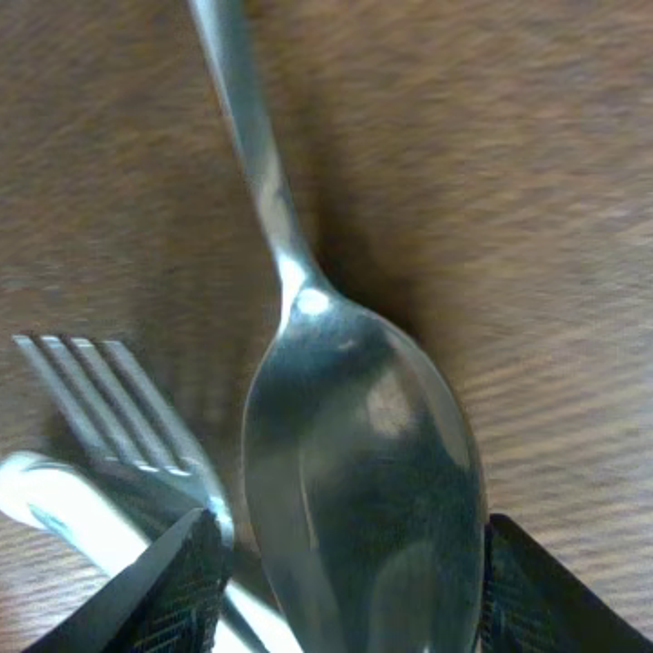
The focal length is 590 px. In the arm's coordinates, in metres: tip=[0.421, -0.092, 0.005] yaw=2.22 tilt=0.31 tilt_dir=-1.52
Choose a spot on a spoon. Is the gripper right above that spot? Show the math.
Spoon: at (361, 468)
Going straight down, the gripper lands at: (346, 529)
Gap right in the image ~ 0.002 m
Gap up in the image ~ 0.011 m
Image right, in the arm's axes = (cos(yaw), sin(yaw)) = (cos(2.22), sin(2.22)) = (-0.605, 0.797)
Image up, in the arm's axes = (-sin(yaw), cos(yaw)) = (-0.797, -0.605)
Move = gap right * image right + gap up * image up = 0.002 * (-0.605, 0.797) + 0.011 * (-0.797, -0.605) = (-0.010, -0.005) m
Goal = tip + move = (0.421, -0.092) + (-0.010, -0.005) = (0.411, -0.097) m
Distance to move = sqrt((-0.010)**2 + (-0.005)**2) = 0.011 m
Lined up (within 0.02 m)? 0.011 < 0.02, so yes
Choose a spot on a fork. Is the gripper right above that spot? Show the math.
Fork: at (133, 434)
Going straight down, the gripper lands at: (346, 529)
Gap right in the image ~ -0.046 m
Gap up in the image ~ 0.007 m
Image right, in the arm's axes = (cos(yaw), sin(yaw)) = (cos(2.22), sin(2.22)) = (-0.605, 0.797)
Image up, in the arm's axes = (-sin(yaw), cos(yaw)) = (-0.797, -0.605)
Move = gap right * image right + gap up * image up = -0.046 * (-0.605, 0.797) + 0.007 * (-0.797, -0.605) = (0.022, -0.041) m
Goal = tip + move = (0.421, -0.092) + (0.022, -0.041) = (0.443, -0.133) m
Distance to move = sqrt(0.022**2 + (-0.041)**2) = 0.047 m
Lined up (within 0.02 m)? 0.047 >= 0.02, so no
